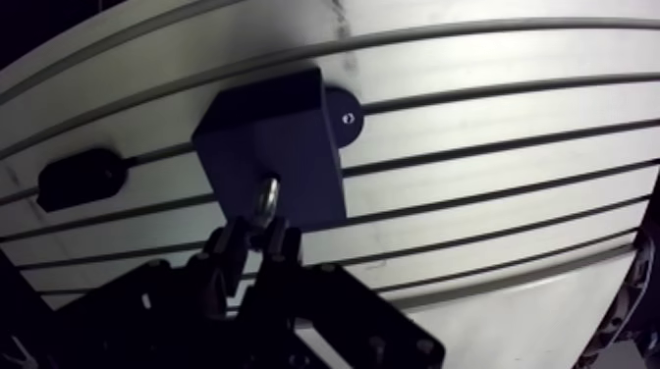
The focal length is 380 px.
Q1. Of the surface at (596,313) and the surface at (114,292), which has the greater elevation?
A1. It's the surface at (114,292).

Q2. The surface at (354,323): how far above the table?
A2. It's 18.5 cm up.

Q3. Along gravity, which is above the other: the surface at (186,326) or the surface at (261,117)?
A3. The surface at (186,326) is higher.

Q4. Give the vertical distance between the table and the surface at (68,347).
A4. It's 20.4 cm up.

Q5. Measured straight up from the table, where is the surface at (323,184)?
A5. It's 7.1 cm up.

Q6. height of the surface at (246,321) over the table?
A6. It's 19.0 cm up.

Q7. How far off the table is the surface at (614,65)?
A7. Its height is 0.0 cm.

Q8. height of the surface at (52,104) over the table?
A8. Its height is 0.0 cm.

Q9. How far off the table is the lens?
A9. It's 24.8 cm up.

